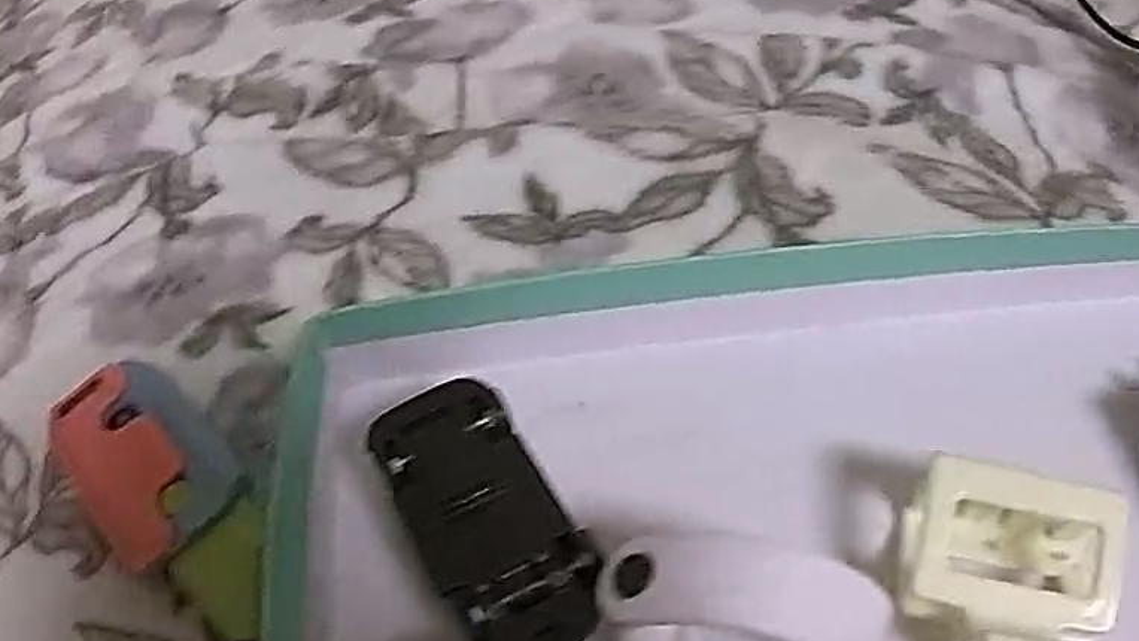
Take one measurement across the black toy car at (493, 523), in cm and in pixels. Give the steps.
Real span ≈ 3.4 cm
Edges: (418, 567), (552, 490)
Apparent span = √((552 − 418)² + (567 − 490)²) = 155 px
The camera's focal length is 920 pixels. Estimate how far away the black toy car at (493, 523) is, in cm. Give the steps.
Distance = focal length × real span / apparent span = 920 × 3.4 / 155 = 20.2 cm
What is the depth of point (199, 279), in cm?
29.1
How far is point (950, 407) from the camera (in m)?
0.224
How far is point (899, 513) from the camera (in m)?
0.211
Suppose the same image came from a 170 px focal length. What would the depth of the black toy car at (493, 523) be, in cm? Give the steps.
Distance = focal length × real span / apparent span = 170 × 3.4 / 155 = 3.7 cm
